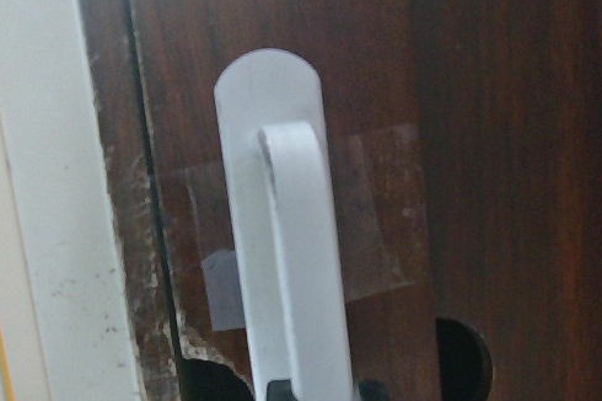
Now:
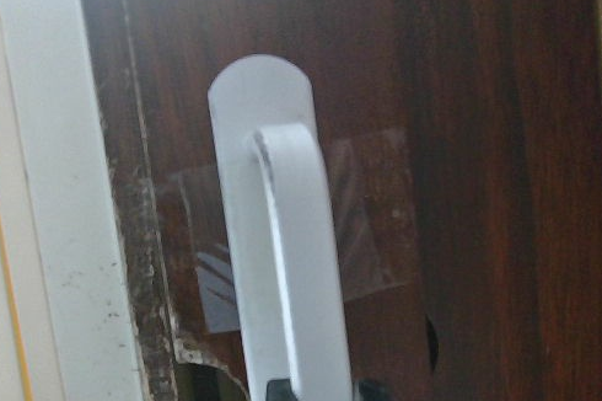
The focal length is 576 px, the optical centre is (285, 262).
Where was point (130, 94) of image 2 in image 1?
[130, 68]
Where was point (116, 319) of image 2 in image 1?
[114, 334]
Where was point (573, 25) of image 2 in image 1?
out of view
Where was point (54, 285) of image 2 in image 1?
[42, 295]
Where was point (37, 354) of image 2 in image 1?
[23, 374]
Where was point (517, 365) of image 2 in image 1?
[584, 396]
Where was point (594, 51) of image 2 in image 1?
out of view
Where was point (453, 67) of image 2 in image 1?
[523, 37]
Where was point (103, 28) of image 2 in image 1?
out of view
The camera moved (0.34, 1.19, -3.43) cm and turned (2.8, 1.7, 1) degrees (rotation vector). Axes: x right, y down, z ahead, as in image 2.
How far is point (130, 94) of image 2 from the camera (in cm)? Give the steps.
Same point in image 1: (130, 68)
Lens distortion: small
Corrected for the turn = (130, 68) rotated by (-2.8, -1.7, -1) degrees = (111, 100)
Disparity in x = 111 - 130 = -19 px
Pixels from centre = 111 - 285 = -174 px
Depth = (focal length · move right - pixels from centre · move ahead) / disparity = (576 · 0.34 - (-174) · (-3.43)) / (-19) = (195.84 - 596.82) / (-19) = -400.98 / (-19) = 21.1 cm
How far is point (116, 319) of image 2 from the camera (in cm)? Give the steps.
Same point in image 1: (114, 334)
Lens distortion: small
Corrected for the turn = (114, 334) rotated by (-2.8, -1.7, -1) degrees = (95, 367)
Disparity in y = 367 - 319 = 48 px
Pixels from centre = 367 - 262 = 105 px
Depth = (focal length · move down - pixels from centre · move ahead) / disparity = (576 · 1.19 - 105 · (-3.43)) / 48 = (685.44 - (-360.15)) / 48 = 1045.59 / 48 = 21.8 cm
